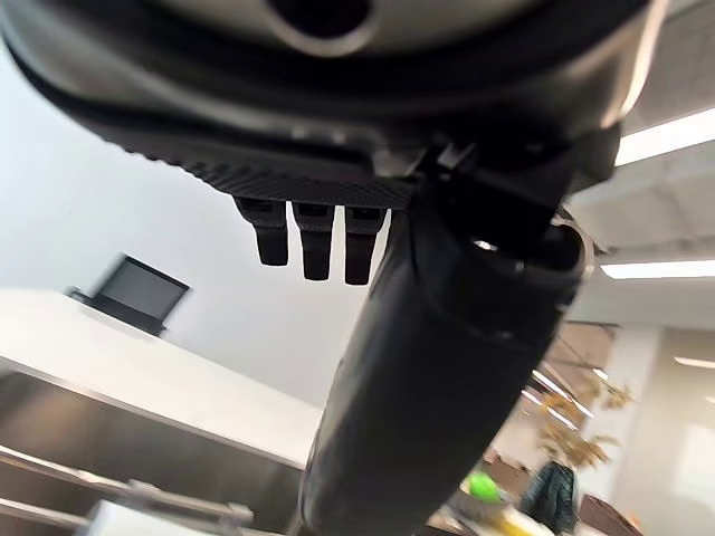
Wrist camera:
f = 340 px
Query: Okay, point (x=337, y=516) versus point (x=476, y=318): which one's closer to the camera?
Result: point (x=476, y=318)
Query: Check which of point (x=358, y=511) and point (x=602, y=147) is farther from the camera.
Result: point (x=358, y=511)
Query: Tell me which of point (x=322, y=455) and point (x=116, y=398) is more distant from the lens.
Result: point (x=116, y=398)
